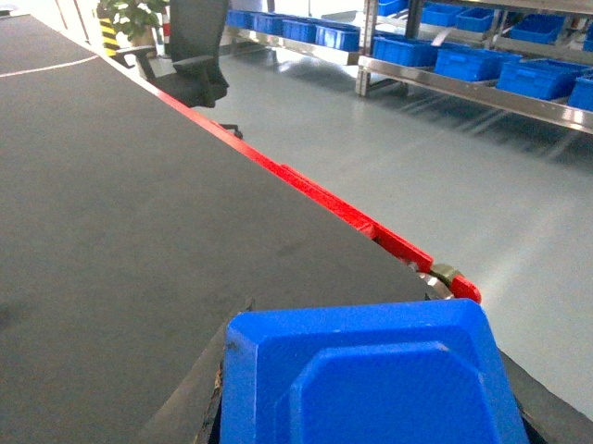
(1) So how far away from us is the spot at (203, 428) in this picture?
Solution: Roughly 6.2 centimetres.
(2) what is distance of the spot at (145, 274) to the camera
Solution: The camera is 46.5 centimetres from the spot at (145, 274).
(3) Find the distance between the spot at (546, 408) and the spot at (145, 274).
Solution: Estimated: 46.6 centimetres.
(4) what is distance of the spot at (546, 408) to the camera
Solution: Roughly 6.7 centimetres.
